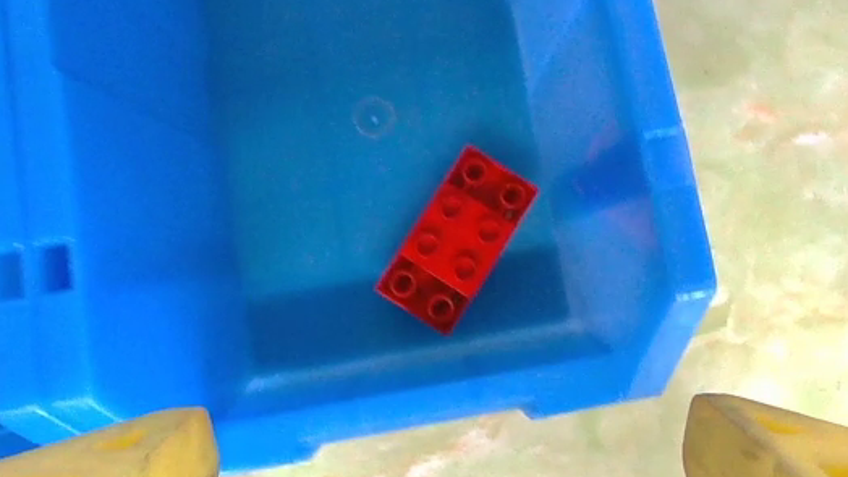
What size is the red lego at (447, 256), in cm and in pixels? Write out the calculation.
Real span ~ 6.2 cm
Endpoints: (412, 312), (503, 169)
Span in pixels = sqrt((503 - 412)**2 + (312 - 169)**2) = 169 px
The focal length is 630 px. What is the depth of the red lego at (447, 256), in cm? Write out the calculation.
Depth = focal length * real span / span in pixels = 630 * 6.2 / 169 = 23.1 cm
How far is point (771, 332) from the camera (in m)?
0.250
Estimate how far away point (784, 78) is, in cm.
26.2
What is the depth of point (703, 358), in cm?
24.9
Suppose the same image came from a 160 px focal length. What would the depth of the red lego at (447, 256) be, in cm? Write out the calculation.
Depth = focal length * real span / span in pixels = 160 * 6.2 / 169 = 5.9 cm
